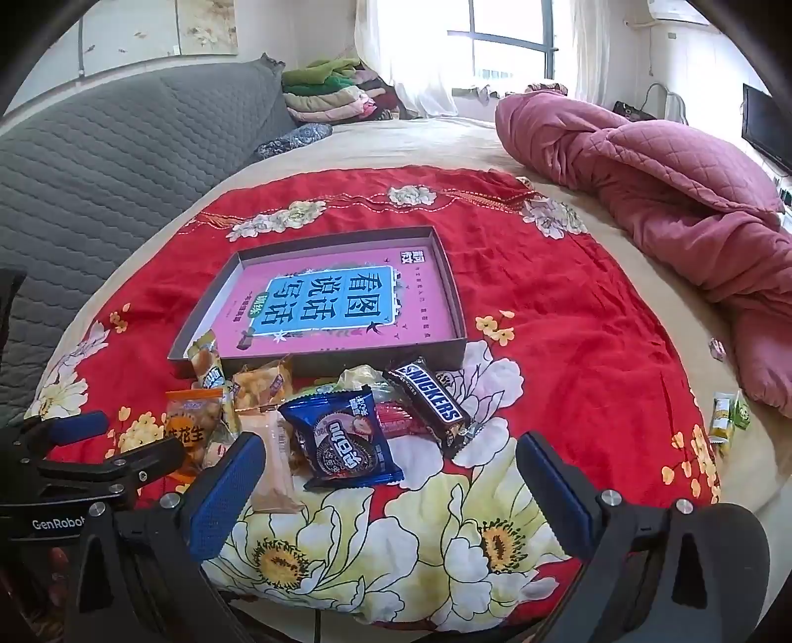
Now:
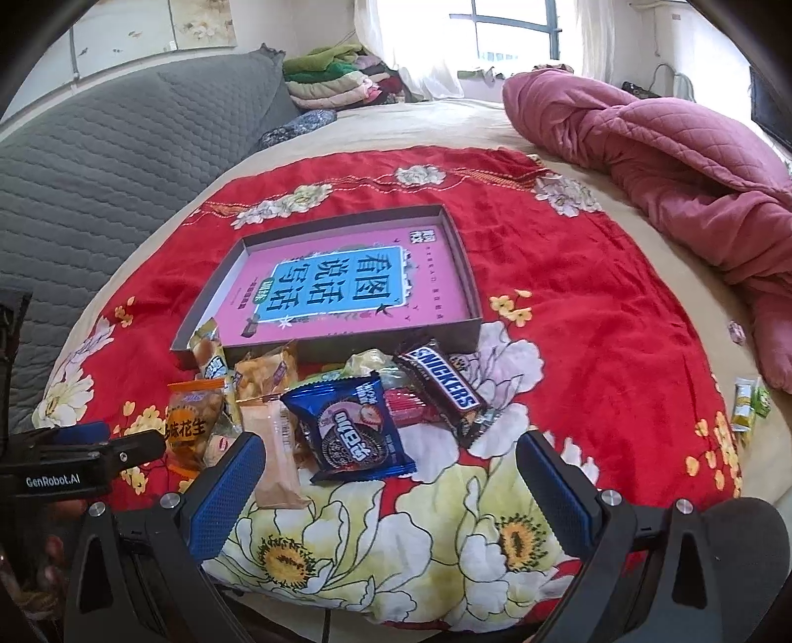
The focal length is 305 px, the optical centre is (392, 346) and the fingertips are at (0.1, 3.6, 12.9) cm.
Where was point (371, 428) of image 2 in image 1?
[362, 438]
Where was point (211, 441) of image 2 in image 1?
[209, 448]
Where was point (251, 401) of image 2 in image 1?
[249, 410]
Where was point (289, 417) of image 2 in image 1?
[285, 426]
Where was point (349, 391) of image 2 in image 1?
[342, 403]
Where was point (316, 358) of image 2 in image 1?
[310, 372]
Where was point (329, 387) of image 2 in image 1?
[323, 399]
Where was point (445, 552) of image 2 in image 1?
[431, 554]
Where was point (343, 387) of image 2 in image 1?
[336, 400]
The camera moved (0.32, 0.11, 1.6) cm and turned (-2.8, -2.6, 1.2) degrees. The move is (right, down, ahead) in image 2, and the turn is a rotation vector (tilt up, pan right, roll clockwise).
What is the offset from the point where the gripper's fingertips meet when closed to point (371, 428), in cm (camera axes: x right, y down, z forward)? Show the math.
In image 1: (362, 438)
Lens distortion: small
Corrected for the turn = (362, 438) rotated by (2.8, 2.6, -1.2) degrees = (378, 422)
Disparity in x = 378 - 371 = 7 px, too small to triangulate
Depth ≈ 18.5 cm
Right of the camera = (x - centre x) · depth / focal length = (371 - 392) · 18.5 / 305 = -1.3 cm
Down from the camera = (y - centre y) · depth / focal length = (428 - 346) · 18.5 / 305 = 5.0 cm
Offset = (right, down, depth) - fingertips = (-1.3, 5.0, 18.5) - (0.1, 3.6, 12.9) = (-1.4, 1.4, 5.6) cm
Between the fingers? no
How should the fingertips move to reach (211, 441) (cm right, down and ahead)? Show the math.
In image 1: (209, 448)
Lens distortion: too large to triangulate
Depth ≈ 18.8 cm
Right of the camera ≈ -13.4 cm
Down from the camera ≈ 7.1 cm
Offset = (right, down, depth) - fingertips = (-13.4, 7.1, 18.8) - (0.1, 3.6, 12.9) = (-13.5, 3.5, 5.9) cm
Between the fingers? no
